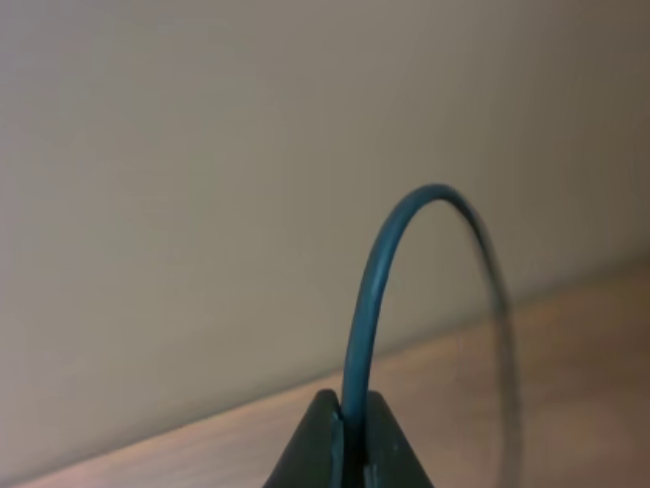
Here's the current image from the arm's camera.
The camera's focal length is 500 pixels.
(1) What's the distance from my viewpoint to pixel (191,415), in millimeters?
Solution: Pixel (191,415) sits about 665 millimeters away.
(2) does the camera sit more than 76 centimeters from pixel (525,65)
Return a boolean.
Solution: false
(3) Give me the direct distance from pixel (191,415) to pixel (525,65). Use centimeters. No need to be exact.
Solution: 57 centimeters or so.
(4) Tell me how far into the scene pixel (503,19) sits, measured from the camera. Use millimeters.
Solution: The depth is 400 millimeters.
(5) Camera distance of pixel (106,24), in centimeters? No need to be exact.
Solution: Roughly 37 centimeters.
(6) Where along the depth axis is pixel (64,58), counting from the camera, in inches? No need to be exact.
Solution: Roughly 15 inches.
